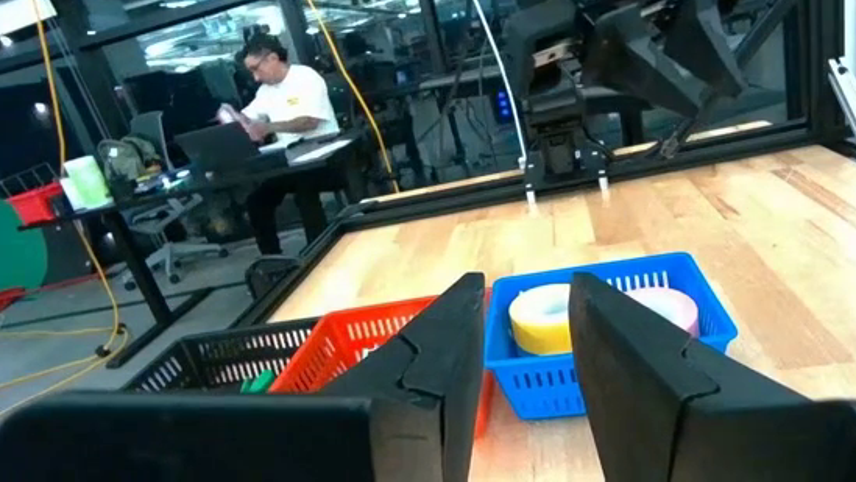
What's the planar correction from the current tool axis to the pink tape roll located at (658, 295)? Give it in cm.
right 11.3cm; down 12.1cm
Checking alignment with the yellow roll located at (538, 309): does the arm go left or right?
right
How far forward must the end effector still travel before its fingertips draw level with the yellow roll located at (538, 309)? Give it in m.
0.225m
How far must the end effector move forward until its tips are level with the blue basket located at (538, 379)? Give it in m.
0.161m
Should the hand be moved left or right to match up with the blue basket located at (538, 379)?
right
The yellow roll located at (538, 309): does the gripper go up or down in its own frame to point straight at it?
down
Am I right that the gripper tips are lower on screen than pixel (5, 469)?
no
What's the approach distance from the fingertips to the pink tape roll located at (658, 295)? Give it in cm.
21.0cm
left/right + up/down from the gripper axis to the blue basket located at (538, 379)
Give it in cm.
right 2.6cm; down 15.3cm
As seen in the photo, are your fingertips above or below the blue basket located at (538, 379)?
above
